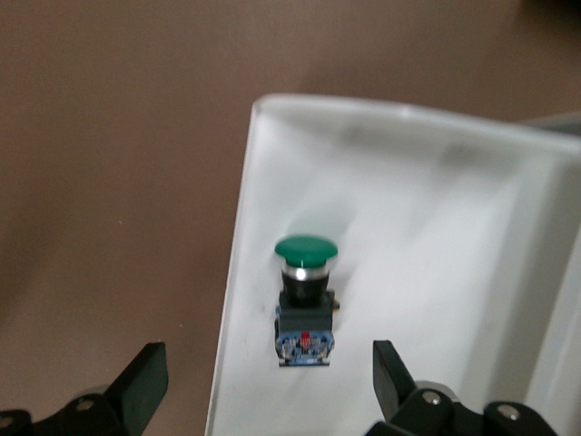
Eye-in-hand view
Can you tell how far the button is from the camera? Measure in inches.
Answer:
9.0 inches, roughly.
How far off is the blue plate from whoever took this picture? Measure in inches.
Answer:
I can't tell, because I don't see any blue plate.
